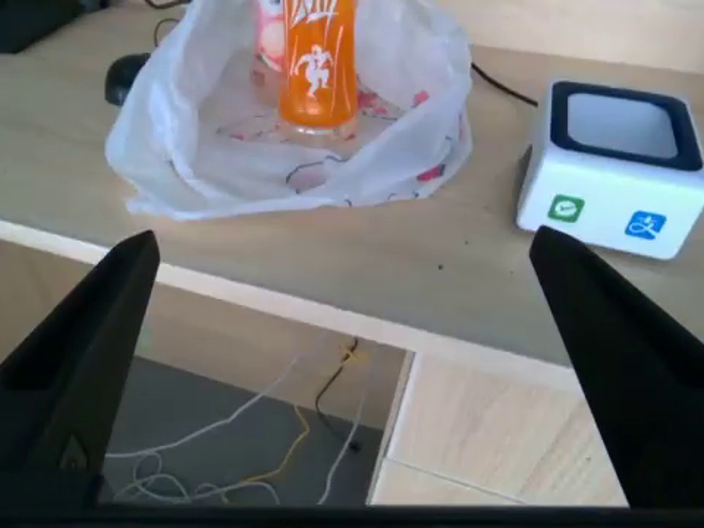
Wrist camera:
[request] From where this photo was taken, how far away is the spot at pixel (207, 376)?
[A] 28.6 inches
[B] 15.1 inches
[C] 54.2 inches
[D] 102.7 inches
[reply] C
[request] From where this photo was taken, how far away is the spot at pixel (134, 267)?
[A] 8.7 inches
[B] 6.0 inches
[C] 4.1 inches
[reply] C
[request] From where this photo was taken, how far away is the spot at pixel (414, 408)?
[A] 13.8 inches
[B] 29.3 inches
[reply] A
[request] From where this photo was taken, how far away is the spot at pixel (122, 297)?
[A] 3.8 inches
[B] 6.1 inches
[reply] A
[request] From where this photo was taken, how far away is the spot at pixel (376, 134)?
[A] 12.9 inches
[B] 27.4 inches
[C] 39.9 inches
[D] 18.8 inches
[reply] D
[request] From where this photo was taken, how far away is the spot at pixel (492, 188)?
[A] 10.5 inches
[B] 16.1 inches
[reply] B
